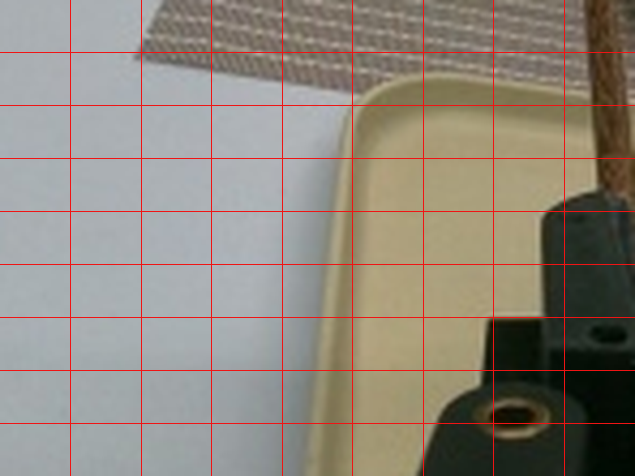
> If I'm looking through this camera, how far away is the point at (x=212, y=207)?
234 millimetres.
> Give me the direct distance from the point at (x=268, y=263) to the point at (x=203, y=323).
23 millimetres.
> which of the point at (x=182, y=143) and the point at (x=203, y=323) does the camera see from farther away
The point at (x=182, y=143).
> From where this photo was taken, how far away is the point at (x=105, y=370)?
196 millimetres.
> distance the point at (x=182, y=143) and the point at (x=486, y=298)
90 millimetres.
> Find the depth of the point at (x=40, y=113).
256 millimetres.
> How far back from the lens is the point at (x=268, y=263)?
221 millimetres.
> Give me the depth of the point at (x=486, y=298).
214 millimetres.
